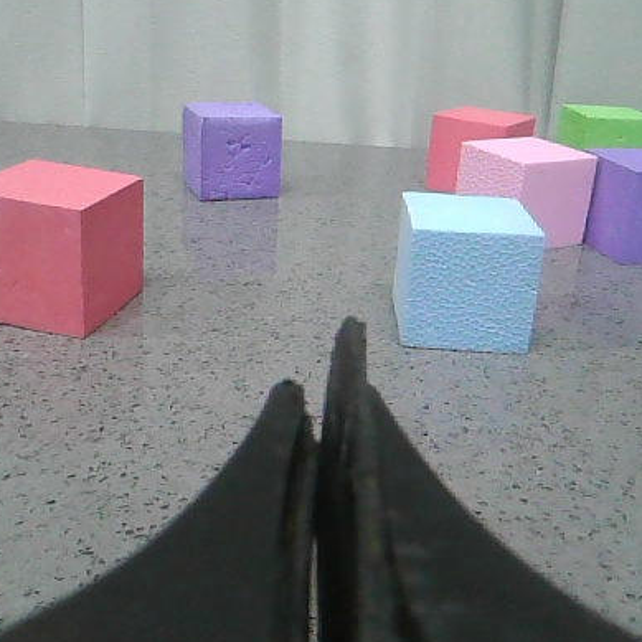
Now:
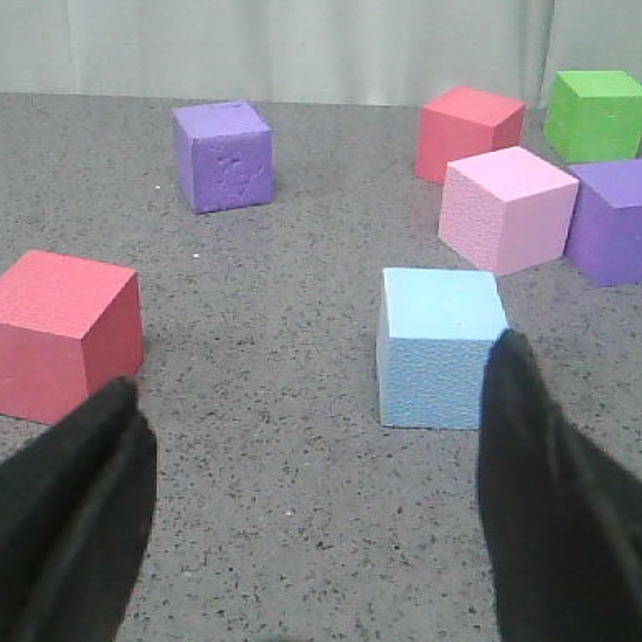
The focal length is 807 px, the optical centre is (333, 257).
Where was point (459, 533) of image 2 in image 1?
[495, 427]
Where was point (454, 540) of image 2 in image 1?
[490, 431]
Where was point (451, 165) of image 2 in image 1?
[466, 144]
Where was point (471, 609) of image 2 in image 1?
[514, 486]
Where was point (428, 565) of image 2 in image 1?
[461, 449]
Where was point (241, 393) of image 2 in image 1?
[247, 318]
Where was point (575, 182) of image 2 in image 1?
[593, 158]
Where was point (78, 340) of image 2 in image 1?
[78, 213]
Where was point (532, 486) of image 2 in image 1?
on the gripper
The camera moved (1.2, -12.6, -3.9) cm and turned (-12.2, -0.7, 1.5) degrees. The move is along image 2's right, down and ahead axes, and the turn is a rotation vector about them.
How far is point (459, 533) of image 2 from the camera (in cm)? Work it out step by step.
In image 1: (495, 427)
Lens distortion: small
Without the rotation = (495, 427) rotated by (12.2, 0.7, -1.5) degrees = (504, 249)
Disparity in y = 249 - 533 = -284 px
Pixels from centre = 249 - 257 = -8 px
Depth = (focal length × move down - pixels from centre × move ahead) / disparity = (807 × (-12.6) - (-8) × (-3.9)) / (-284) = (-10168.2 - 31.2) / (-284) = -10199.4 / (-284) = 35.9 cm
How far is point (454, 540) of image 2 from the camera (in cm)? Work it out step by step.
In image 1: (490, 431)
Lens distortion: small
Without the rotation = (490, 431) rotated by (12.2, 0.7, -1.5) degrees = (499, 253)
Disparity in y = 253 - 540 = -287 px
Pixels from centre = 253 - 257 = -4 px
Depth = (focal length × move down - pixels from centre × move ahead) / disparity = (807 × (-12.6) - (-4) × (-3.9)) / (-287) = (-10168.2 - 15.6) / (-287) = -10183.8 / (-287) = 35.5 cm
